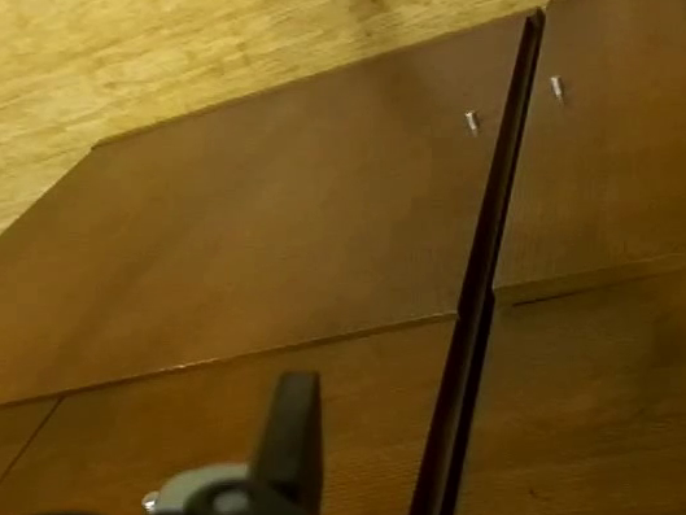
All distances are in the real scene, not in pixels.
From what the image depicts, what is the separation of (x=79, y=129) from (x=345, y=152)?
0.65 m

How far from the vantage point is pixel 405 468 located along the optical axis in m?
0.55

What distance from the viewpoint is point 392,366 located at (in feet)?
2.12

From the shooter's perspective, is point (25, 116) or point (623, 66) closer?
point (623, 66)

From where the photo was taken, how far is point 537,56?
113.3 centimetres

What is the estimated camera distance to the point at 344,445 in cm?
58.9

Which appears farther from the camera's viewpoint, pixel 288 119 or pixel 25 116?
pixel 25 116

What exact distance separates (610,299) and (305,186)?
0.46 meters

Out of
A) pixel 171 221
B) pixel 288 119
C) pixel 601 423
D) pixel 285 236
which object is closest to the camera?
pixel 601 423

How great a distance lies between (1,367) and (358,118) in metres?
0.49

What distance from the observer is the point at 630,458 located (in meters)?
0.48

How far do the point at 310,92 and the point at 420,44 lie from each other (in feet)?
0.54

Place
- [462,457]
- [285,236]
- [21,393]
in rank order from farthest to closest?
1. [285,236]
2. [21,393]
3. [462,457]

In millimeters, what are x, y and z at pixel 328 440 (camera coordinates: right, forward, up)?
(-9, 600, -116)

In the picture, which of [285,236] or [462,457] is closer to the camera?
[462,457]

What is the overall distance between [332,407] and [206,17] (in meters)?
0.90

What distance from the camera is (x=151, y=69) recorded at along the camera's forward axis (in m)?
1.46

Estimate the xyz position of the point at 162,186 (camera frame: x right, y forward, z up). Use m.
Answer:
(-0.223, 1.202, 0.088)

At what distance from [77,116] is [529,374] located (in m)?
1.12

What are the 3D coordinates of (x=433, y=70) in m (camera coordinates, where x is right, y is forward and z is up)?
(0.114, 1.195, 0.233)

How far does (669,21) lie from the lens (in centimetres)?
100.4

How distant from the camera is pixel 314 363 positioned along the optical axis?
2.251 ft

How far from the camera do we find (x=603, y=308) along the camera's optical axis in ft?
1.99
